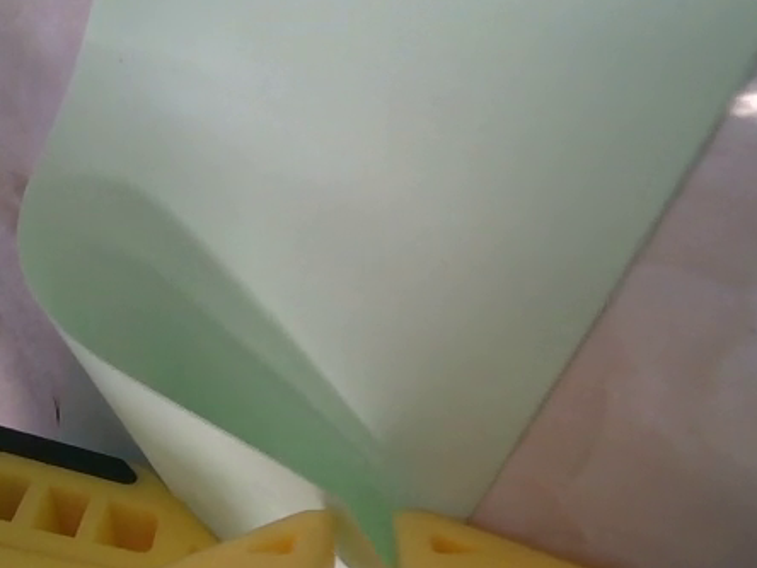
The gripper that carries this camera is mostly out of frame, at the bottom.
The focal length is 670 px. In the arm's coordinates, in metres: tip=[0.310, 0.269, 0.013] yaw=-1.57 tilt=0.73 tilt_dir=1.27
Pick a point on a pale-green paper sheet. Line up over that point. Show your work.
Pale-green paper sheet: pixel (386, 115)
Spot straight below the gripper: (375, 535)
Gap right in the image ≈ 0.002 m
Gap up in the image ≈ 0.058 m
Image right, in the arm's axes = (cos(yaw), sin(yaw)) = (cos(-1.57), sin(-1.57)) = (0.001, -1.000)
Image up, in the arm's axes = (-sin(yaw), cos(yaw)) = (1.000, 0.001)
Move = gap right * image right + gap up * image up = 0.002 * (0.001, -1.000) + 0.058 * (1.000, 0.001) = (0.058, -0.002) m
Goal = tip + move = (0.310, 0.269) + (0.058, -0.002) = (0.368, 0.267) m
Distance to move = sqrt(0.058^2 + (-0.002)^2) = 0.058 m
Lined up before the move (within 0.02 m)? 0.058 >= 0.02, so no
